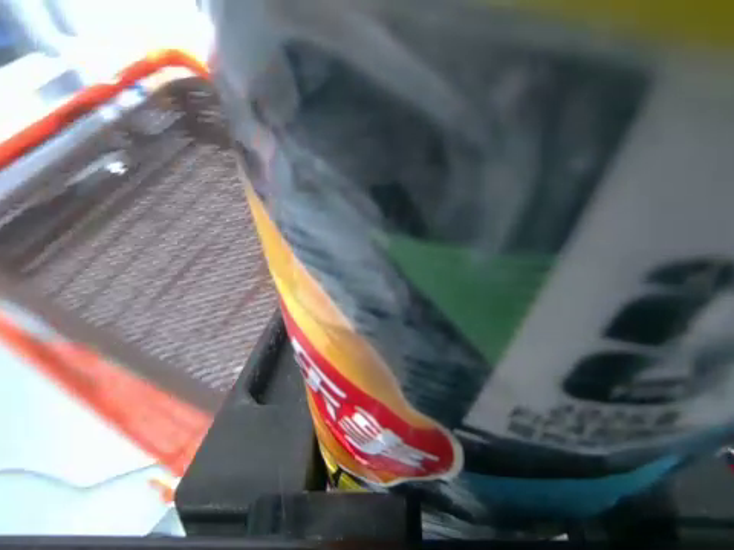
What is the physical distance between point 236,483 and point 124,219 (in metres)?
0.629

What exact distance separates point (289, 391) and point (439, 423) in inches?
1.37

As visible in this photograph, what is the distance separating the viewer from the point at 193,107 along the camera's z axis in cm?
66.9

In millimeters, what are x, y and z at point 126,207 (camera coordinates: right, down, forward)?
(-295, -84, 636)

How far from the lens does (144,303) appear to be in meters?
0.568

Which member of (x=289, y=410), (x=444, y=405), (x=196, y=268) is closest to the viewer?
(x=444, y=405)

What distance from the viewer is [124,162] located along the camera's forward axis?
65.5cm

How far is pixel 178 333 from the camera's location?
0.544 metres

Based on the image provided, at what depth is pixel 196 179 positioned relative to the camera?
65.5 cm

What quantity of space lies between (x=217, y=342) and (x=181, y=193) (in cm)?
22.0

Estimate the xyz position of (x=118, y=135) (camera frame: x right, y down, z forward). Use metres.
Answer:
(-0.306, -0.174, 0.641)

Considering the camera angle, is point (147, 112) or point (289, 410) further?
point (147, 112)

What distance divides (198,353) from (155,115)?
1.077ft

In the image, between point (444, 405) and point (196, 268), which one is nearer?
point (444, 405)

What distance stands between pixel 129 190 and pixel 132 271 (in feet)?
0.397

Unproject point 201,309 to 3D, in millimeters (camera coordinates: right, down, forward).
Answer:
(-179, 38, 558)

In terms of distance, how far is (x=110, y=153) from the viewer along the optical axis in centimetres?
64.9

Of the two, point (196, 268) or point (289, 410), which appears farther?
point (196, 268)

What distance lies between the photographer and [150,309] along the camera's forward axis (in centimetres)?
56.2

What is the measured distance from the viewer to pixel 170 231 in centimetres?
61.6

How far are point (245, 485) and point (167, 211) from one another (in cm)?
61.5

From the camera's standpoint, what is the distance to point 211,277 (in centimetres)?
57.9

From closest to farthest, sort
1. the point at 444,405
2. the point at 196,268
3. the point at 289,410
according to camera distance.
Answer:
the point at 444,405, the point at 289,410, the point at 196,268
